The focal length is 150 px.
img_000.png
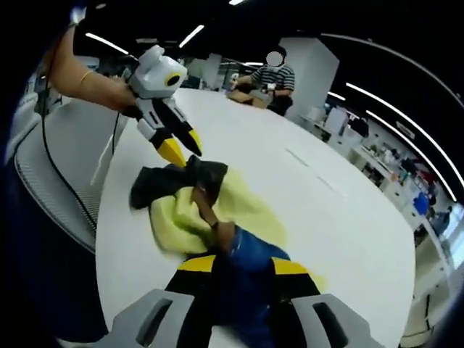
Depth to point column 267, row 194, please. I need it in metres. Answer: Approximately 0.303 meters
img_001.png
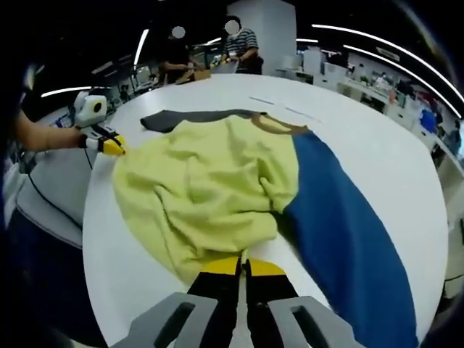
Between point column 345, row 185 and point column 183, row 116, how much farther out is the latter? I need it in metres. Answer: Approximately 0.205 meters
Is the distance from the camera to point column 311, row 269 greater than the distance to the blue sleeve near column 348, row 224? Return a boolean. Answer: False
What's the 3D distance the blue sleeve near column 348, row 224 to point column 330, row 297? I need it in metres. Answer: Approximately 0.082 meters
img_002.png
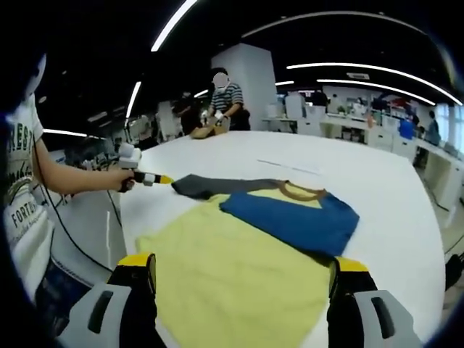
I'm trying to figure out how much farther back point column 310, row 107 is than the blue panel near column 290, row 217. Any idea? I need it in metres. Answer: Approximately 1.793 meters
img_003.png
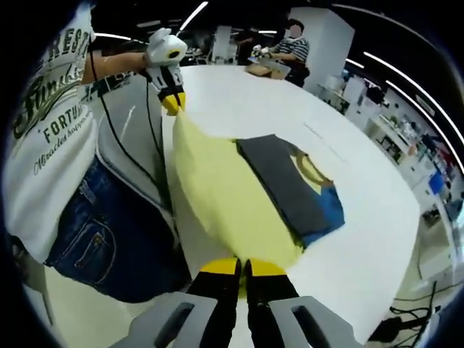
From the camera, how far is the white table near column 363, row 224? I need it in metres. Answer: Approximately 0.308 meters
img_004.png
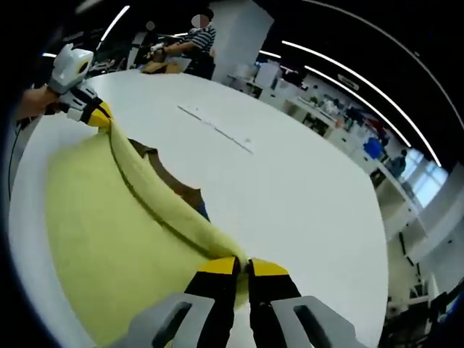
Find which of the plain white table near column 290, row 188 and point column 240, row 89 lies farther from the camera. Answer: Point column 240, row 89
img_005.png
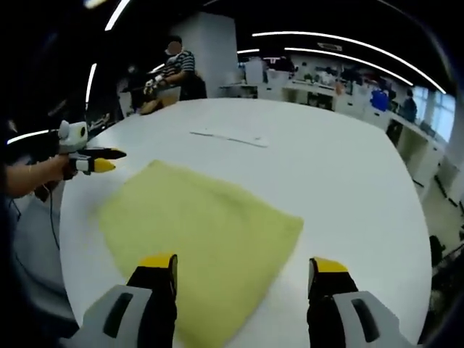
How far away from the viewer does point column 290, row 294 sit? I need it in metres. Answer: Approximately 0.129 meters
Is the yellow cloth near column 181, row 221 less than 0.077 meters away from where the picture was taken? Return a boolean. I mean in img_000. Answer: False
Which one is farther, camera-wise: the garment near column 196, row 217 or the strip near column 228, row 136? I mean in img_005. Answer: The strip
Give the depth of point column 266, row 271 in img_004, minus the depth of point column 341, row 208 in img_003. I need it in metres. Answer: -0.236 meters
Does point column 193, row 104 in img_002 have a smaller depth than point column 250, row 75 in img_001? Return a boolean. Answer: False
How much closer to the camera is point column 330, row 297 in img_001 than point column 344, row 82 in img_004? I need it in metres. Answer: 3.502 meters
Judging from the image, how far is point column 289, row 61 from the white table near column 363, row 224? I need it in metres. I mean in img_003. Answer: Approximately 1.796 meters
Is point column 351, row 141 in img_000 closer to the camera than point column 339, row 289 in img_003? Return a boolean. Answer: False
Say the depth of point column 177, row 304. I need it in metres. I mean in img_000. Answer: Approximately 0.050 meters
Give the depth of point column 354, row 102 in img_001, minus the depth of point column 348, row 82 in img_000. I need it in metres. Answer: -2.366 meters
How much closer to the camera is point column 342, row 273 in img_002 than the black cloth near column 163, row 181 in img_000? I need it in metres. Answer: 0.147 meters
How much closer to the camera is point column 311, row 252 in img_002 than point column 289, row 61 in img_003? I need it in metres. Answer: 1.021 meters
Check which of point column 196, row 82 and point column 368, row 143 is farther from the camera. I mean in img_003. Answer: Point column 196, row 82
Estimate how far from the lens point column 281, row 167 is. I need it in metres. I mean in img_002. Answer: Approximately 0.555 meters
